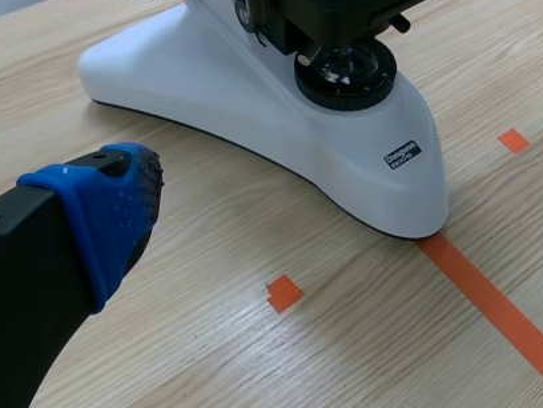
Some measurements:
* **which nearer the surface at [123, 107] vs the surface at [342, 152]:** The surface at [342, 152]
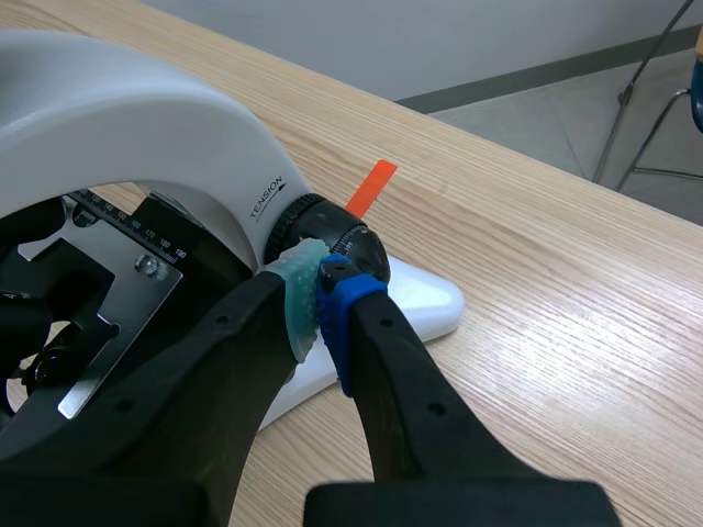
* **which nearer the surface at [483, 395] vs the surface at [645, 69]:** The surface at [483, 395]
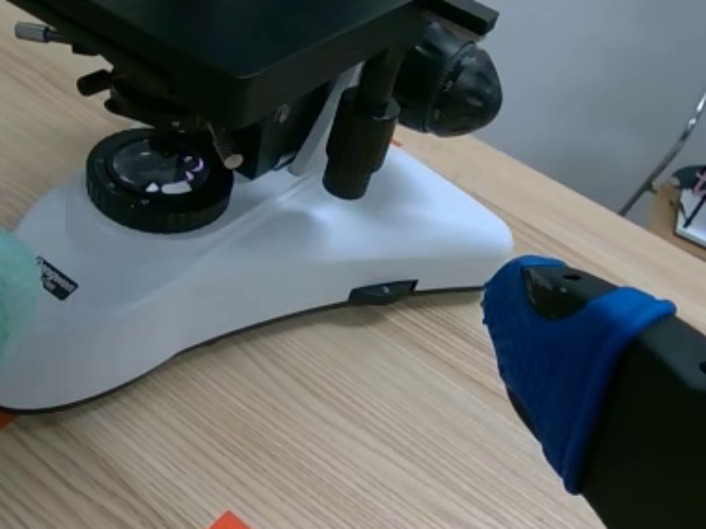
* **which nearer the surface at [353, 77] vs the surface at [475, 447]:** The surface at [353, 77]
